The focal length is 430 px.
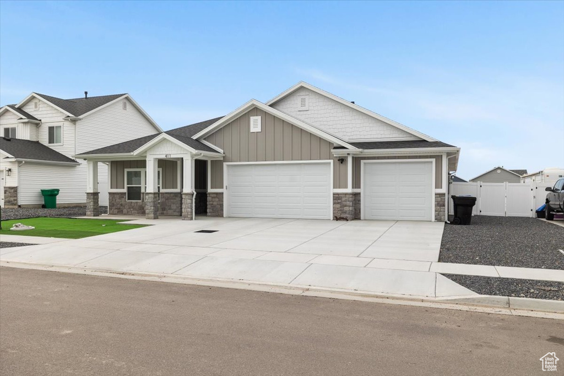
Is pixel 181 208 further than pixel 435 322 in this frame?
Yes

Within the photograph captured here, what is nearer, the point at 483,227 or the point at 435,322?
the point at 435,322

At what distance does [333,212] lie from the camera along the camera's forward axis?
1841cm

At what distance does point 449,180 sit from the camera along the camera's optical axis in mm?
23250

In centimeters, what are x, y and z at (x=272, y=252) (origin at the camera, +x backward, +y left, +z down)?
(-1048, 22, 157)

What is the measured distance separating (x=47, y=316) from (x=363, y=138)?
17.5 m

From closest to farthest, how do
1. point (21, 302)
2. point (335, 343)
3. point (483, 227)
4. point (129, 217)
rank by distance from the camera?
point (335, 343)
point (21, 302)
point (483, 227)
point (129, 217)

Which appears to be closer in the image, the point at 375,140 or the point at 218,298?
the point at 218,298

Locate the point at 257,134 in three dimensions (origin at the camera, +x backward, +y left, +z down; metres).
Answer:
(-19.52, 1.10, -2.43)

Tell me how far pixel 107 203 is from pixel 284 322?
27.3 meters

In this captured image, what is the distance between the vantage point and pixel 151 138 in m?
22.0

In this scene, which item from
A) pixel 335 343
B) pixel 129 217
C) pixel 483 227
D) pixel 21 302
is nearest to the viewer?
pixel 335 343

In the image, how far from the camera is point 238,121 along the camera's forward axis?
65.1ft

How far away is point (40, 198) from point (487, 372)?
2949 centimetres

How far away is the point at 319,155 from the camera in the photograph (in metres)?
18.5

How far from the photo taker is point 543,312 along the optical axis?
619 centimetres

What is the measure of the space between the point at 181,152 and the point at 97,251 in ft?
26.7

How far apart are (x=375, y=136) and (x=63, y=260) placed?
15082 millimetres

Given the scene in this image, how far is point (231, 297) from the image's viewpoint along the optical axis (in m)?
7.04

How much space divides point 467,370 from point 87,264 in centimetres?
830

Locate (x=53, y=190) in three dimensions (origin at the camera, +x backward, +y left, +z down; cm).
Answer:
(-2748, 1451, 17)

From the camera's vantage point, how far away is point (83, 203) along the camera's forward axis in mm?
30844

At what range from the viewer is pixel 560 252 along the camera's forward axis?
10.5 meters
